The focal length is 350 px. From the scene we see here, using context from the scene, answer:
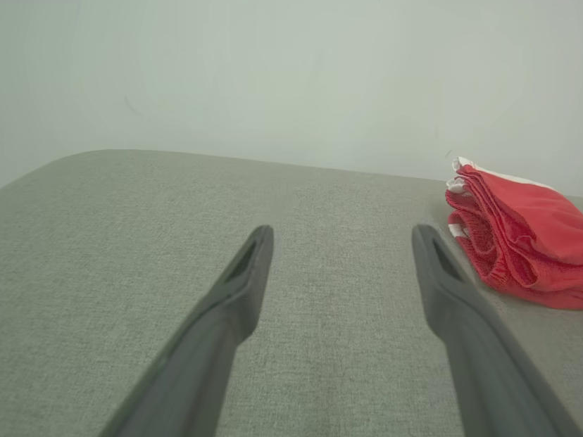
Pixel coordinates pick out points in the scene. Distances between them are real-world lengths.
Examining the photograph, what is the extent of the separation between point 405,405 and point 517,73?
628mm

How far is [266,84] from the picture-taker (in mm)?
616

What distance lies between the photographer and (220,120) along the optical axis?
2.144 ft

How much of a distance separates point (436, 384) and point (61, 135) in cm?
75.6

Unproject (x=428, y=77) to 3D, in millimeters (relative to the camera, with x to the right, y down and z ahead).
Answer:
(244, -253, 584)

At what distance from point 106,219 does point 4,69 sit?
505 mm

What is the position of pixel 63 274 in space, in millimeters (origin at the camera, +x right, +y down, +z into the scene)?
(-171, 42, 278)

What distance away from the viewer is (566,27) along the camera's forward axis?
523 millimetres

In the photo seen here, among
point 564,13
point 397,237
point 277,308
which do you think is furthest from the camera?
point 564,13

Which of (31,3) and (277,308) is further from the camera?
(31,3)

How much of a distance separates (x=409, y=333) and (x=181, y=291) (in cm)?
17.0

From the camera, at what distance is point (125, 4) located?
578mm

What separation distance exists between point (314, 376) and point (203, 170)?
12.48 inches

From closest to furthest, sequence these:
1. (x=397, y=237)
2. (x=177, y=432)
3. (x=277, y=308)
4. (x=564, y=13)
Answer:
(x=177, y=432)
(x=277, y=308)
(x=397, y=237)
(x=564, y=13)

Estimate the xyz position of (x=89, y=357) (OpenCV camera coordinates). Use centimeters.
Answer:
(-12.1, 8.5, 21.9)

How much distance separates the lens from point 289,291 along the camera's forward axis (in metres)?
0.264

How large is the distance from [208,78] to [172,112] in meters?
0.094

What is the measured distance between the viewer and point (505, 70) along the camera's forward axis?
0.566 metres

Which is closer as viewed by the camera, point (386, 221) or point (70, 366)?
point (70, 366)

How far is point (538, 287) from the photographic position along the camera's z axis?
240 millimetres

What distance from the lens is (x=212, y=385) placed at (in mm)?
70

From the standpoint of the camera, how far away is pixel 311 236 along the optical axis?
12.81 inches

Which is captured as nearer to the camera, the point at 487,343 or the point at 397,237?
the point at 487,343
